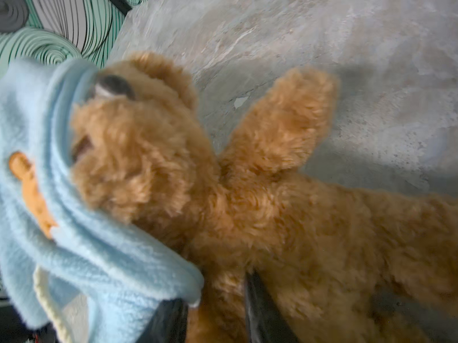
How far apart sideways are the gripper tips and the garment at [102, 259], and in what direction (mm)? Positive means right.
=> -43
Determine whether the teddy bear at [331, 242] is within 100 millimeters of the end-effector fingertips. Answer yes or no.
=> Yes.
Depth of the garment at [102, 259] from the viewer (mm)?
=> 74
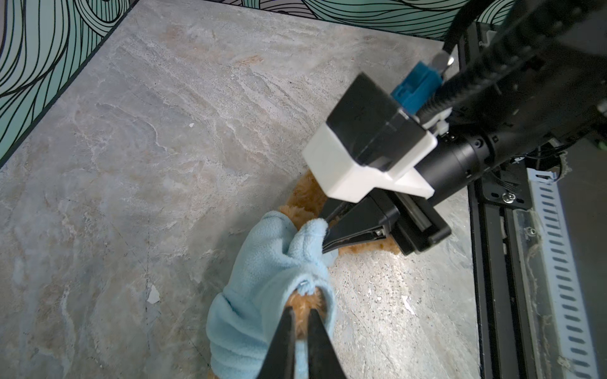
How far apart sideways are the gripper tips and the light-blue garment at [279, 265], and in what direction (mm)? Count right as positive.
=> -14
Depth of the light-blue garment at [279, 265] from the viewer (mm)?
=> 165
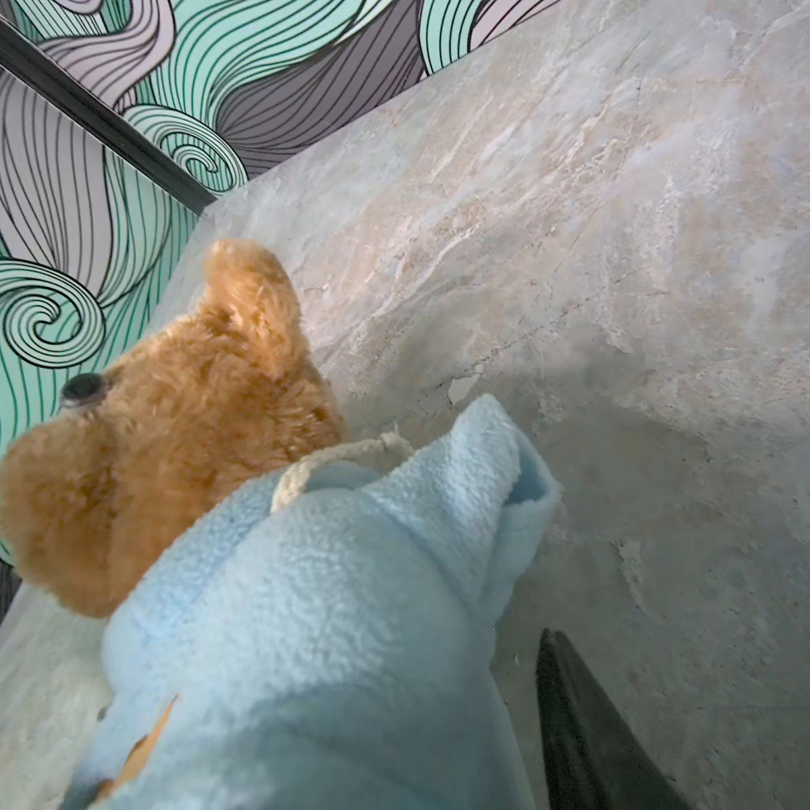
How far apart sideways are the gripper tips and the shaggy golden-brown plush teddy bear at [212, 406], and in what direction (mm)? Count right as positive.
=> -75
Depth of the light-blue fleece garment at [311, 619] from the viewer (mm)?
=> 76
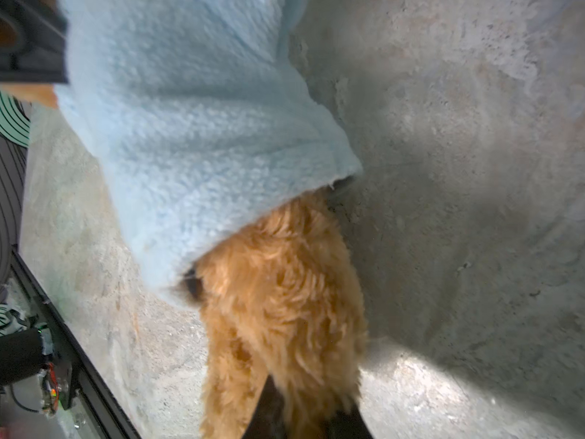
How far apart sideways are the gripper tips and the light-blue garment at [191, 110], and in what direction (mm)? Positive means right.
=> -31
Depth of the light-blue garment at [191, 110] from the viewer (mm)?
=> 70
